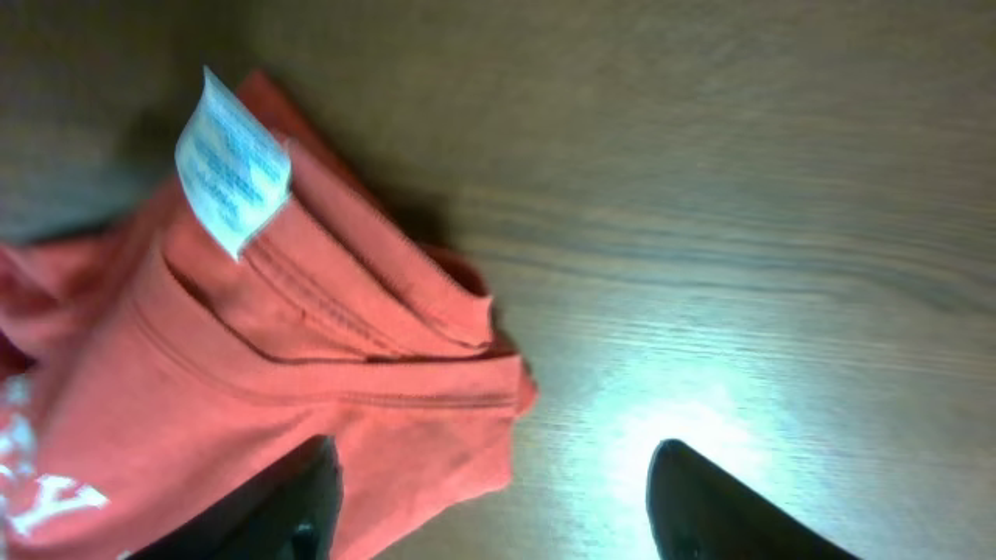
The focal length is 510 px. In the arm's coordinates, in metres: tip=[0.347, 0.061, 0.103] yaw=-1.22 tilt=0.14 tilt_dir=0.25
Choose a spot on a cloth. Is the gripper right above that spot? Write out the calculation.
Cloth: at (189, 357)
Going straight down, the gripper lands at: (490, 285)
Error right in the image: about -0.099 m
Error up in the image: about -0.011 m
Image right, in the arm's axes = (cos(yaw), sin(yaw)) = (cos(-1.22), sin(-1.22)) = (0.344, -0.939)
Image up, in the arm's axes = (-sin(yaw), cos(yaw)) = (0.939, 0.344)
Move = error right * image right + error up * image up = -0.099 * (0.344, -0.939) + (-0.011) * (0.939, 0.344) = (-0.044, 0.089) m
New position = tip + move = (0.347, 0.061) + (-0.044, 0.089) = (0.303, 0.150) m
Length of the move = sqrt((-0.044)^2 + 0.089^2) = 0.099 m
Lined up (within 0.02 m)? 0.099 >= 0.02, so no
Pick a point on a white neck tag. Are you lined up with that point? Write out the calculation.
White neck tag: at (234, 162)
Going straight down, the gripper lands at: (490, 285)
Error right in the image: about -0.073 m
Error up in the image: about 0.051 m
Image right, in the arm's axes = (cos(yaw), sin(yaw)) = (cos(-1.22), sin(-1.22)) = (0.344, -0.939)
Image up, in the arm's axes = (-sin(yaw), cos(yaw)) = (0.939, 0.344)
Move = error right * image right + error up * image up = -0.073 * (0.344, -0.939) + 0.051 * (0.939, 0.344) = (0.023, 0.086) m
New position = tip + move = (0.347, 0.061) + (0.023, 0.086) = (0.370, 0.147) m
Length of the move = sqrt(0.023^2 + 0.086^2) = 0.089 m
Lined up (within 0.02 m)? 0.089 >= 0.02, so no
